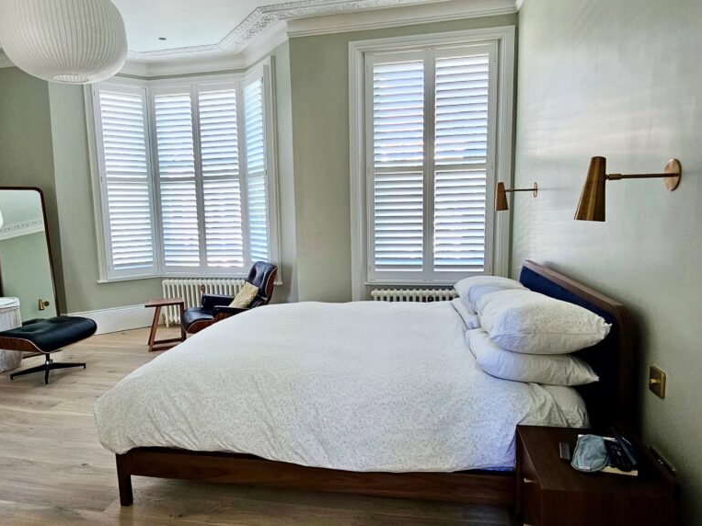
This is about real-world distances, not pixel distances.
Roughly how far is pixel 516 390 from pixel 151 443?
1663 mm

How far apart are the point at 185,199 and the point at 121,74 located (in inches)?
61.3

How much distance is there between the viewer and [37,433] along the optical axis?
2.75 meters

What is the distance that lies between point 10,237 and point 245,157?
2531 mm

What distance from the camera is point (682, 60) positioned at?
1.29m

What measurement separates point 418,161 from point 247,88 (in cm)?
221

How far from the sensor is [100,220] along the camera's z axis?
187 inches

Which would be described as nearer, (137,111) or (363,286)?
(363,286)

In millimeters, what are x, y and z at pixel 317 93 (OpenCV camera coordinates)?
(-317, -1627, 3938)

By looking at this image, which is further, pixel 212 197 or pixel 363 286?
pixel 212 197

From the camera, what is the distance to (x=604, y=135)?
6.03ft

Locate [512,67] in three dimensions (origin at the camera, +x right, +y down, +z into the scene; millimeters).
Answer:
(1399, -1698, 3566)

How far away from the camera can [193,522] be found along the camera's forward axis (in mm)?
1929

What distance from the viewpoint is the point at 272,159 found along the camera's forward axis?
14.4ft

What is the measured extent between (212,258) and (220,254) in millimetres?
118

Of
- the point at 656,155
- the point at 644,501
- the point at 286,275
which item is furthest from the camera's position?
the point at 286,275

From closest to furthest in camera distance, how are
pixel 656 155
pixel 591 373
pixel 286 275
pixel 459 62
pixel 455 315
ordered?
pixel 656 155 < pixel 591 373 < pixel 455 315 < pixel 459 62 < pixel 286 275

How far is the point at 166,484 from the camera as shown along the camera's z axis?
2.21m

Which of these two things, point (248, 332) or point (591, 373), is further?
point (248, 332)

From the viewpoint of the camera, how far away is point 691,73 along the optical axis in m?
1.24

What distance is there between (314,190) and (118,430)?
2702mm

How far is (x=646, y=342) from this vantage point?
149cm

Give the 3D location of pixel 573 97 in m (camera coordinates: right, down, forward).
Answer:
(1.21, -0.90, 2.23)
